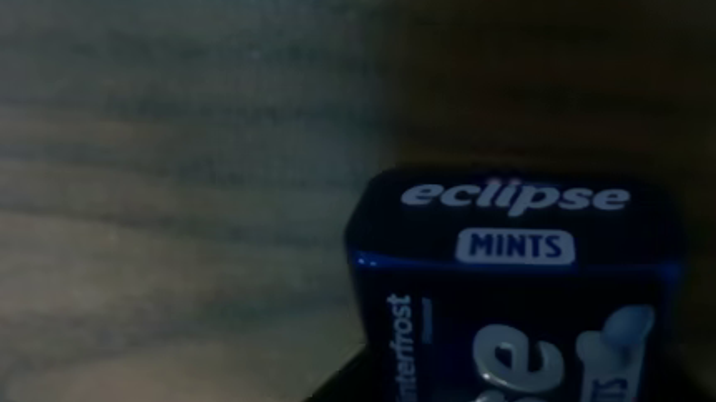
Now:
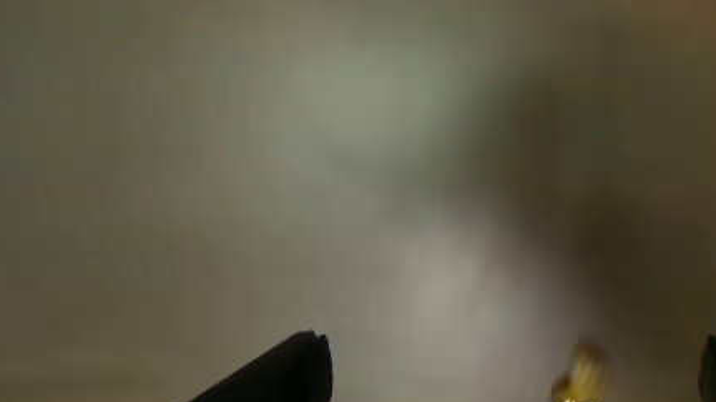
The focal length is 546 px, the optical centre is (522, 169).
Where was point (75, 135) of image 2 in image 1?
out of view
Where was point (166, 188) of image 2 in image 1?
out of view
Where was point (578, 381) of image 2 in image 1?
out of view
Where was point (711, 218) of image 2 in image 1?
out of view
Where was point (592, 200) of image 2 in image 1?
out of view
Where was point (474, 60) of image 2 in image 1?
out of view
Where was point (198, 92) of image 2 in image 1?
out of view
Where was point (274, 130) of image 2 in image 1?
out of view
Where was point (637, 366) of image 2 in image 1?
out of view
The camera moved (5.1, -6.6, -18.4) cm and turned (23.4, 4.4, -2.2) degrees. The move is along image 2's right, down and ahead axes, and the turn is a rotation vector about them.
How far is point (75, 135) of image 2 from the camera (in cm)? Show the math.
In image 1: out of view, so can't triangulate
Estimated depth ≈ 23.7 cm
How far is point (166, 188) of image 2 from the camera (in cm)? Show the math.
In image 1: out of view, so can't triangulate
Estimated depth ≈ 24.1 cm
